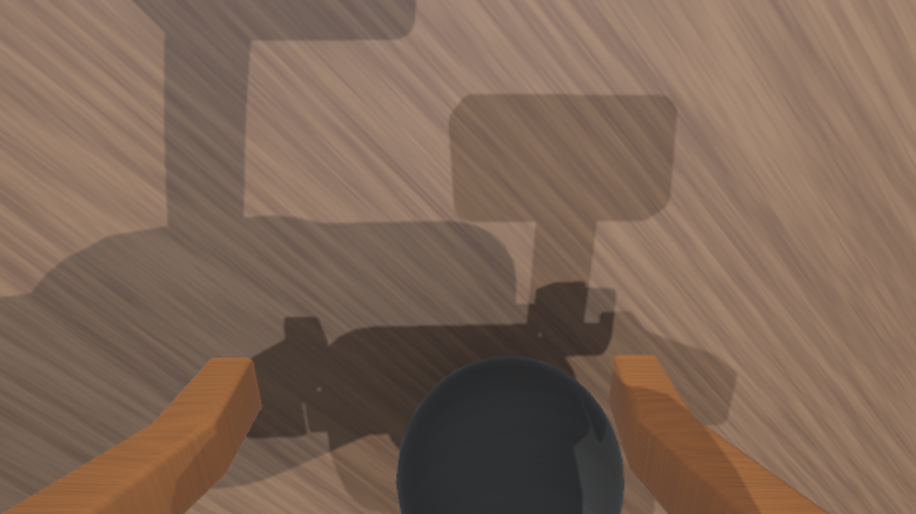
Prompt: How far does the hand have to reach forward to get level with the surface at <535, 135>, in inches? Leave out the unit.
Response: 1.5

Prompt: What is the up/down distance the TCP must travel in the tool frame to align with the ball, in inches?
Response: down by 0.6

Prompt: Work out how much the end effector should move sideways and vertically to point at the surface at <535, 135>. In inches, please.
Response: right by 0.9 / up by 1.8

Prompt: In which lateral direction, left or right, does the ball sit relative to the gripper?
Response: right

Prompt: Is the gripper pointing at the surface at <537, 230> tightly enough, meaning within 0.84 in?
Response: No

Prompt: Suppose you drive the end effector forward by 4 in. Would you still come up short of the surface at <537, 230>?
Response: No

